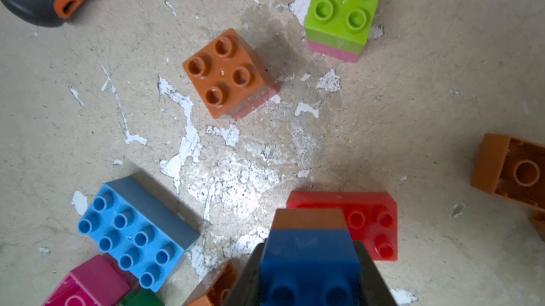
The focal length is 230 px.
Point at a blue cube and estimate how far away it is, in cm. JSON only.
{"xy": [135, 229], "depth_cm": 14.2}
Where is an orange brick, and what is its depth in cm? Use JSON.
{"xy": [228, 73], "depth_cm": 11.7}
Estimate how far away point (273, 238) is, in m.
0.08
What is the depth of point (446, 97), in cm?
14.8
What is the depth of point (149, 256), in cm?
14.2
